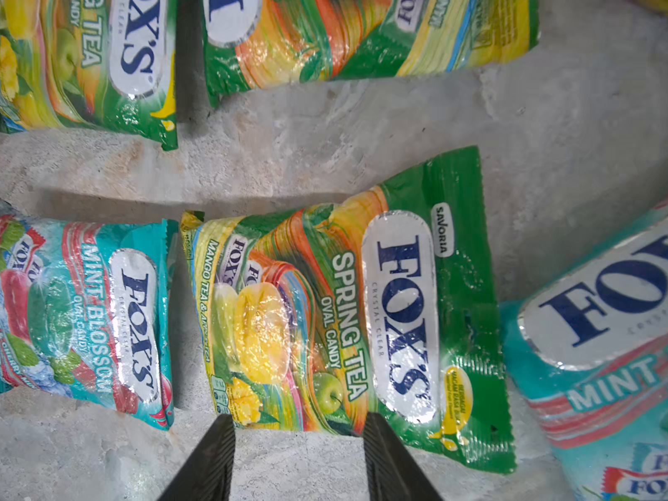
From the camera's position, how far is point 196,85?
0.17 metres

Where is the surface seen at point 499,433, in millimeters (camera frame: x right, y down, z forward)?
(72, 76, 131)

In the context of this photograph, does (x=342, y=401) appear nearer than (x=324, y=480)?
Yes

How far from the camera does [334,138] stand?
16.7 centimetres

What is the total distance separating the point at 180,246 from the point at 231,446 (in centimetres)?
14.1

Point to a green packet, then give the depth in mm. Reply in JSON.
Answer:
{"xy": [344, 325], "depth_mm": 139}

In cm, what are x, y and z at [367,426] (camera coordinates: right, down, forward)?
(1.0, 4.9, 8.3)

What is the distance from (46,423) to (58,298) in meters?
0.14

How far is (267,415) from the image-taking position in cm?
14.7

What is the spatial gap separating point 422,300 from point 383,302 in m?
0.02

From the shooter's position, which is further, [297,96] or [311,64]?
[297,96]

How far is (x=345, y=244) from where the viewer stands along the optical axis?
136 mm

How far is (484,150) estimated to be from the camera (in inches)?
6.31

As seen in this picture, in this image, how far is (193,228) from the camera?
0.500 ft

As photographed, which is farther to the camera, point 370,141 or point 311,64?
point 370,141

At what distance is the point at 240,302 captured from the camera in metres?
0.14

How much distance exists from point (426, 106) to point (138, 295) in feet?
0.63

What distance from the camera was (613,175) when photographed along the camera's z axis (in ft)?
0.51
